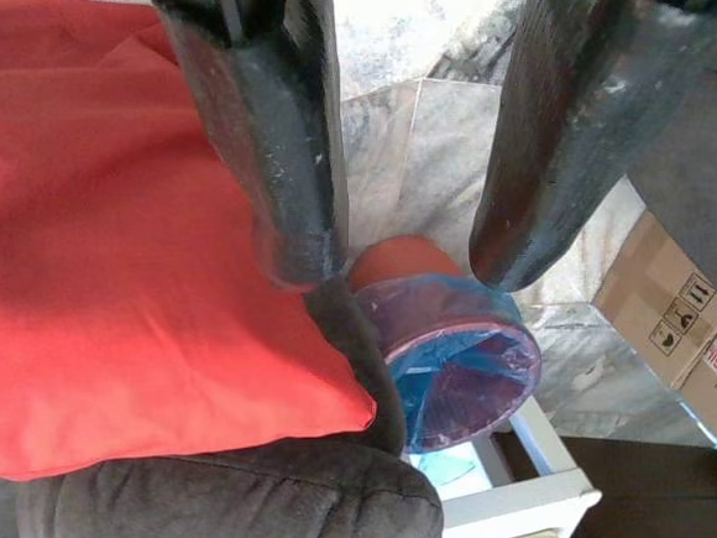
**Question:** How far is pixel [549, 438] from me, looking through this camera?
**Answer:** 88.2 cm

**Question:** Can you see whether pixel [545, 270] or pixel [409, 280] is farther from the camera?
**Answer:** pixel [409, 280]

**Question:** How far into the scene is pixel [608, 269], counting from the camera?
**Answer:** 97.8 cm

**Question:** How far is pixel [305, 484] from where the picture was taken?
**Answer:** 27.7 cm

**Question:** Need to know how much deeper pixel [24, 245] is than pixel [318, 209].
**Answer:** 15.9 cm

